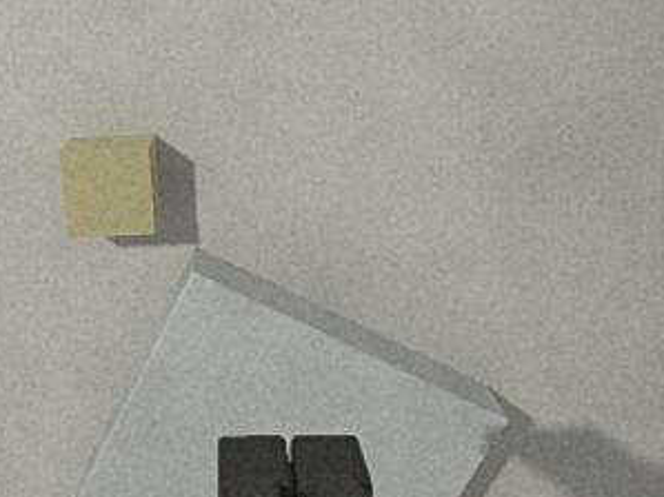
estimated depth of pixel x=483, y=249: 27.5cm
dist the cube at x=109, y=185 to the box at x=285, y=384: 7.2cm
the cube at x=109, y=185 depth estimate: 23.5cm
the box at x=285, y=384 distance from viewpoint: 25.1cm
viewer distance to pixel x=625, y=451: 29.9cm
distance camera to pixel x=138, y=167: 23.4cm
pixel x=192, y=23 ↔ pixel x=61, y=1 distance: 3.5cm
